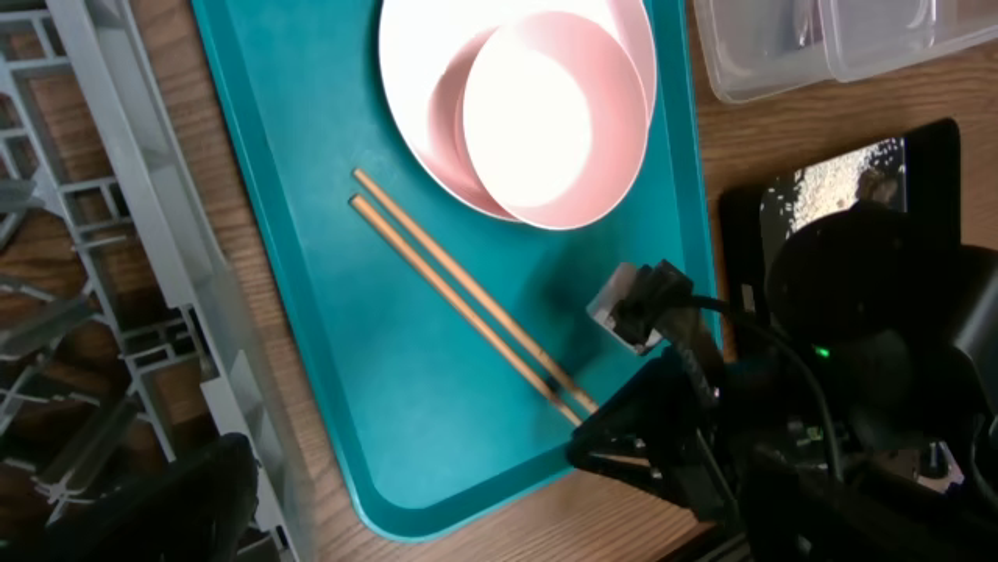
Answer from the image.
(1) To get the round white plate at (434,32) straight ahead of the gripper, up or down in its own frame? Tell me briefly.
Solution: You'd move up.
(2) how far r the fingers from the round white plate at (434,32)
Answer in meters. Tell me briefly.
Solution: The round white plate is 0.264m away.
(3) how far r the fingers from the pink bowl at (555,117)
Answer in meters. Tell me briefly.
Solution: The pink bowl is 0.278m away.
